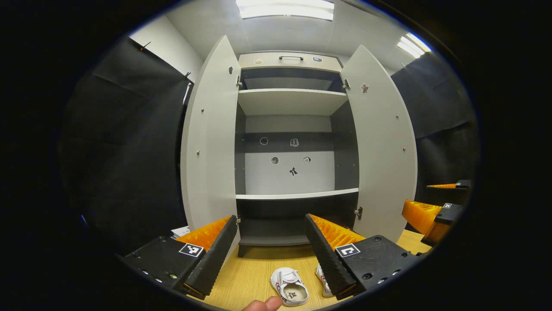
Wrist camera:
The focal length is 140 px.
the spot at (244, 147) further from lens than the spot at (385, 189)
yep
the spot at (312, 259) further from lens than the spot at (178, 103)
nope
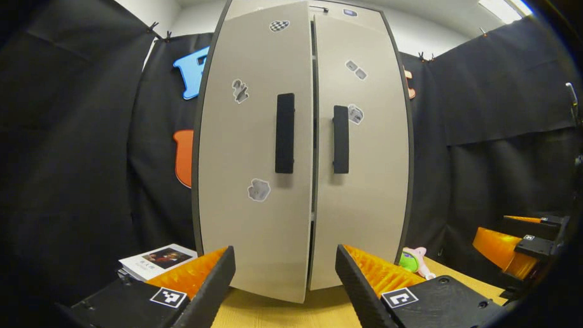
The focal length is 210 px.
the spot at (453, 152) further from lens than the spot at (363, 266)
yep
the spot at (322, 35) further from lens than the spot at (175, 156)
nope
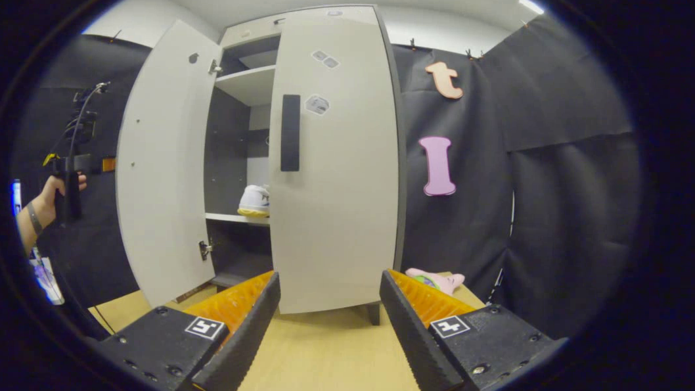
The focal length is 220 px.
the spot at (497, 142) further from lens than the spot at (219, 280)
yep
